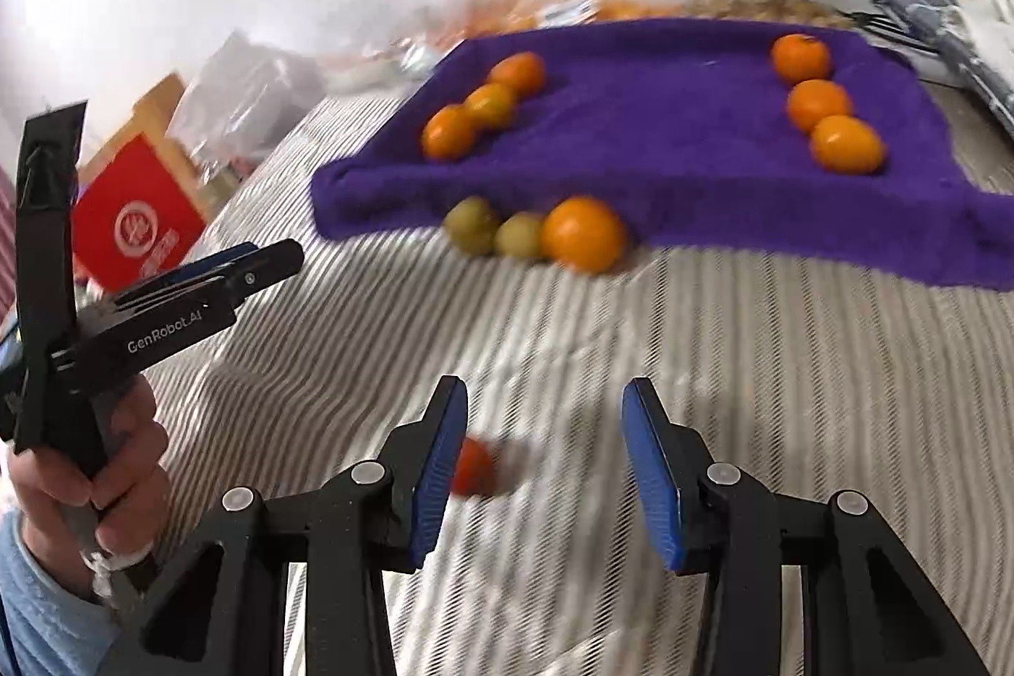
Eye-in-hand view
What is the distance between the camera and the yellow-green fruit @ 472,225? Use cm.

approx. 20.6 cm

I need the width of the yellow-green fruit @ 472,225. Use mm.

approx. 25 mm

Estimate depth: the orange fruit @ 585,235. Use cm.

approx. 17.9 cm

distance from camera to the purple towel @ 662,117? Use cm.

approx. 25.9 cm

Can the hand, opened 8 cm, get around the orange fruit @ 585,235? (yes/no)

yes

